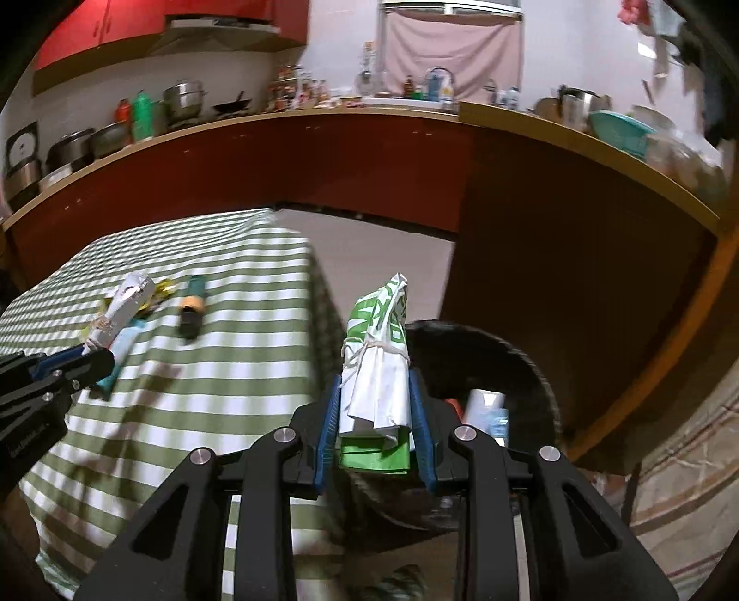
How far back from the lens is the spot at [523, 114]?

Seen from the camera, the spot at [523, 114] lies at a depth of 31.5 cm.

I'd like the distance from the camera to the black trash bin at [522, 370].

Relative to the camera, the black trash bin at [522, 370] sits at a depth of 28.2 cm.

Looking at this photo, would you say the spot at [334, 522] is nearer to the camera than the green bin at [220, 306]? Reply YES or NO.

The camera can't see the green bin from here.

